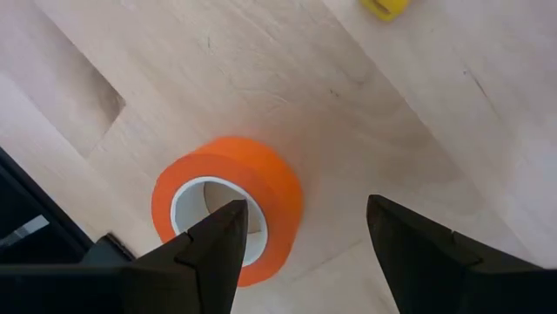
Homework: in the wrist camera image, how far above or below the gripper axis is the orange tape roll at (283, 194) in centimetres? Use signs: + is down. -0.5
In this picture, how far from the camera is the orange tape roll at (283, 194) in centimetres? 10.8
